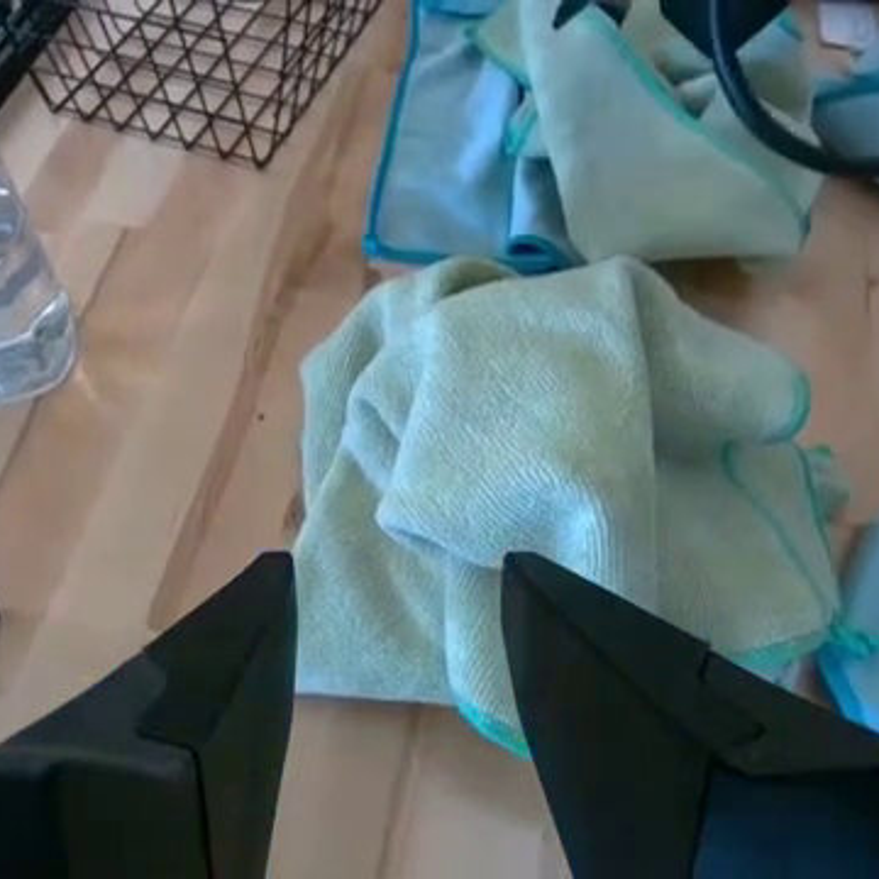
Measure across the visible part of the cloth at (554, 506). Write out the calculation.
Actual span ≈ 20.9 cm
Edges: (306, 506), (828, 506)
Span in the image = 828 - 306 = 522 px
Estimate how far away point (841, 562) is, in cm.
34.3
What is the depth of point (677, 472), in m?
0.281
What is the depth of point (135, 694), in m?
0.066
